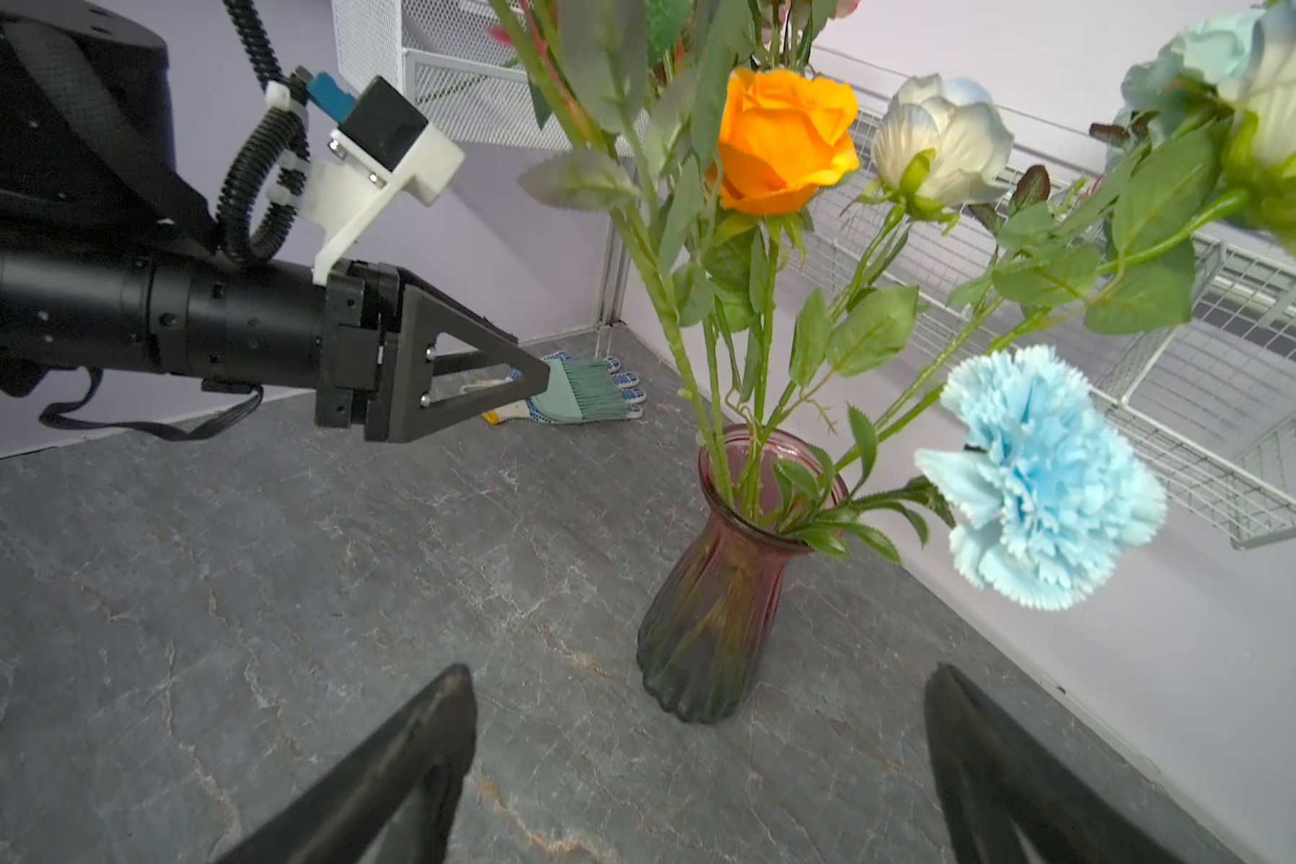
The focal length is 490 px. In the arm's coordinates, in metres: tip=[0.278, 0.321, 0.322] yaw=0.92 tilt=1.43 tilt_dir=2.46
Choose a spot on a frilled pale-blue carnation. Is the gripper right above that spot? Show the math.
Frilled pale-blue carnation: pixel (1041, 479)
Spot straight below the gripper: below the image
Offset right in the image ≈ 0.096 m
Offset up in the image ≈ 0.058 m
Image right, in the arm's axes = (cos(yaw), sin(yaw)) = (cos(0.92), sin(0.92)) = (0.606, 0.796)
Image up, in the arm's axes = (-sin(yaw), cos(yaw)) = (-0.796, 0.606)
Move = offset right * image right + offset up * image up = 0.096 * (0.606, 0.796) + 0.058 * (-0.796, 0.606) = (0.012, 0.112) m
Target = tip + move = (0.278, 0.321) + (0.012, 0.112) = (0.290, 0.433) m
Distance to move = sqrt(0.012^2 + 0.112^2) = 0.113 m
Lined up (within 0.02 m)? 0.113 >= 0.02, so no
